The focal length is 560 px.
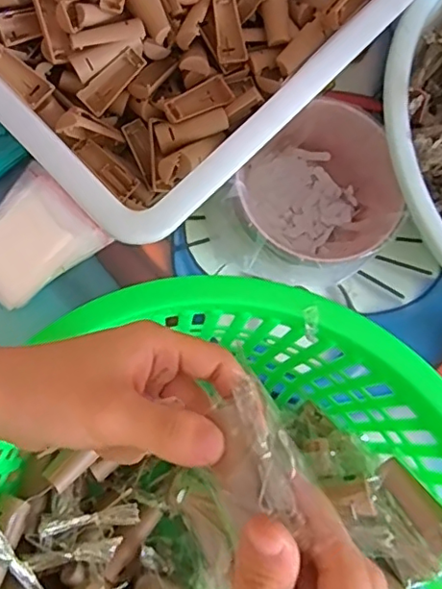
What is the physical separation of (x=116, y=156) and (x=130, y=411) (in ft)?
0.664

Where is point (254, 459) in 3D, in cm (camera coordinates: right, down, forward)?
(1.1, 6.2, 24.3)

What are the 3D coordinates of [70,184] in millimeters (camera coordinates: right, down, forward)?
(-89, -65, 319)

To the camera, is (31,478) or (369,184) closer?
(31,478)

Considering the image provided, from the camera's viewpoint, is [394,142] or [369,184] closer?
[394,142]

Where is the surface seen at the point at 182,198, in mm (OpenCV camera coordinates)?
(-23, -57, 327)

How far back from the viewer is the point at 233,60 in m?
0.379

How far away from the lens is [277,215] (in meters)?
0.449

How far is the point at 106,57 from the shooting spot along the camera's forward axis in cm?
35.1

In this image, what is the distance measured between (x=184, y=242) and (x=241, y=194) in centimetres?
9.1

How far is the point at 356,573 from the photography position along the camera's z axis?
0.748ft

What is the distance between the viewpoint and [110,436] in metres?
0.241

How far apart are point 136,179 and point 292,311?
0.443ft

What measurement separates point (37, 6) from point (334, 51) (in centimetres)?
20.0

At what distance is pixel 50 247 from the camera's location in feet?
1.388

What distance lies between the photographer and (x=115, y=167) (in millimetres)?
370

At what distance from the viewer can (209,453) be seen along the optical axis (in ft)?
0.791

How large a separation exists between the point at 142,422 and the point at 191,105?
0.731 ft

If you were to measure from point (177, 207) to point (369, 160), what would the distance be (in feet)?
0.639

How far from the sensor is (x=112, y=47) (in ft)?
1.147
